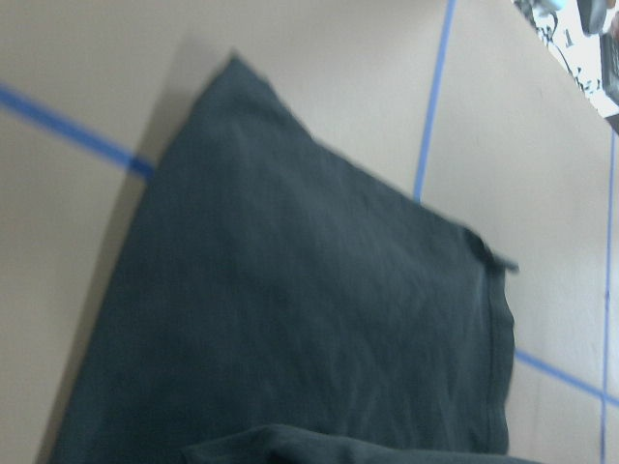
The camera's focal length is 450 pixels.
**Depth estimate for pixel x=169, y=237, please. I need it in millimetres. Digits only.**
253

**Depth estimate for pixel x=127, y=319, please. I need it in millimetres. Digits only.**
236

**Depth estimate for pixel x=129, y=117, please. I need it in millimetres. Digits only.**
251

